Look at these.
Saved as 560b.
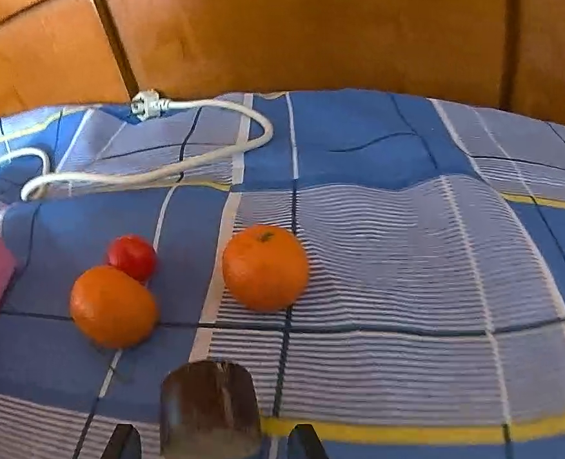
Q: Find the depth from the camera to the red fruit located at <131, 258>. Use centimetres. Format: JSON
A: {"result_cm": 17.7}
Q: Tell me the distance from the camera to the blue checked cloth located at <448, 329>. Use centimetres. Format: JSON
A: {"result_cm": 15.6}
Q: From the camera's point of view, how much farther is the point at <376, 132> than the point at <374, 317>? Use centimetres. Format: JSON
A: {"result_cm": 11.7}
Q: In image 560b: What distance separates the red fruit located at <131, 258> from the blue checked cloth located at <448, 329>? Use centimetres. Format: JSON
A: {"result_cm": 14.7}
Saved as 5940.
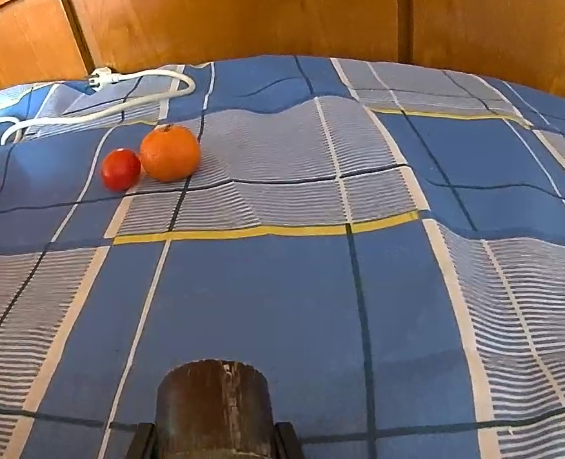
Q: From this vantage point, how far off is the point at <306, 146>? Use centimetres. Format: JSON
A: {"result_cm": 25.8}
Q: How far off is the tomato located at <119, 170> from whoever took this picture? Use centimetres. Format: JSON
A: {"result_cm": 23.5}
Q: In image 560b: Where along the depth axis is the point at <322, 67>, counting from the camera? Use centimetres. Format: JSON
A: {"result_cm": 35.9}
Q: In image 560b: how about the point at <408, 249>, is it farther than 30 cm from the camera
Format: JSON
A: {"result": false}
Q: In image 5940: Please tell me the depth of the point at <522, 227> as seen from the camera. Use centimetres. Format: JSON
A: {"result_cm": 19.8}
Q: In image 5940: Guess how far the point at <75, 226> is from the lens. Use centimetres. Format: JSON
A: {"result_cm": 21.7}
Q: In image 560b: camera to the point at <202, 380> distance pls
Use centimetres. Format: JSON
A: {"result_cm": 11.3}
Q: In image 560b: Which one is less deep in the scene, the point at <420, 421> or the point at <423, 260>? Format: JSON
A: {"result": "point at <420, 421>"}
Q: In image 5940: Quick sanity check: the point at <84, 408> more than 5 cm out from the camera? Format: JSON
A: {"result": true}
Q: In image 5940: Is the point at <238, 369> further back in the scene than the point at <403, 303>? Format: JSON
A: {"result": false}
